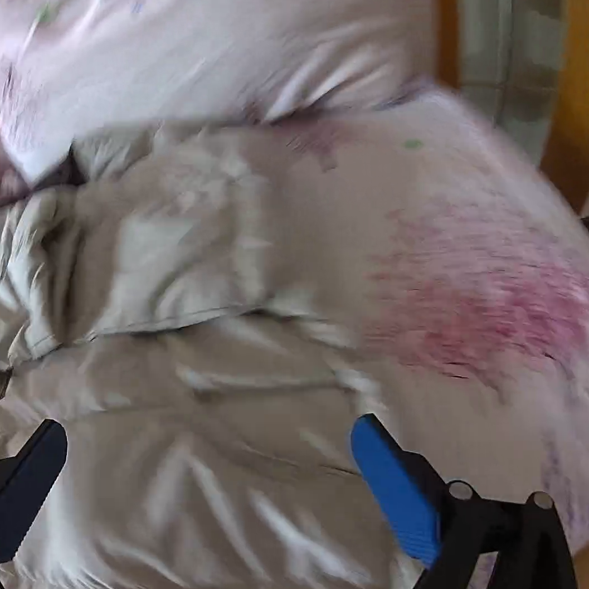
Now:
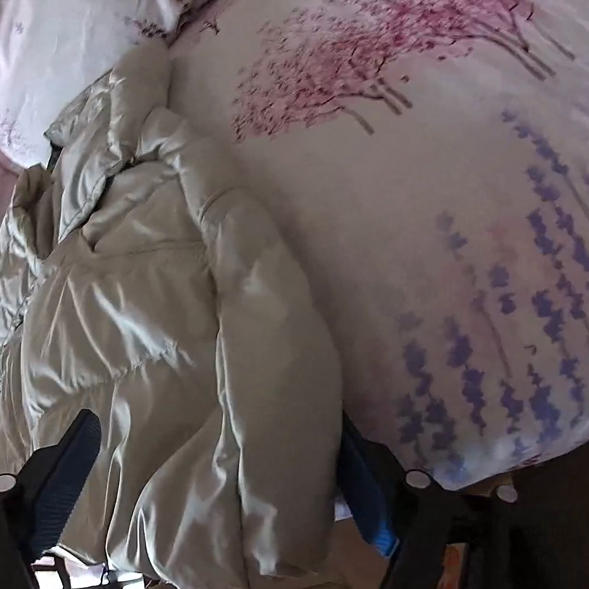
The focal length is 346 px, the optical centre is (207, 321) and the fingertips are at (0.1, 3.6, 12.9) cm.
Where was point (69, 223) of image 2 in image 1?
[128, 326]
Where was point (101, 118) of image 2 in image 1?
[221, 217]
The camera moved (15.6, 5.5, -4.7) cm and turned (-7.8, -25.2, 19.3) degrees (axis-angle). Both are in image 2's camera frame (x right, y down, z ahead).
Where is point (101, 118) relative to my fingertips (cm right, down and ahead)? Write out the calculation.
In image 1: (221, 217)
Lens distortion: too large to triangulate
Depth by eye ≈ 23.8 cm
Right of the camera ≈ -8.7 cm
Down from the camera ≈ -16.6 cm
Offset = (right, down, depth) − fingertips = (-8.7, -16.6, 23.8) − (0.1, 3.6, 12.9) = (-8.8, -20.2, 10.9) cm
Between the fingers? no
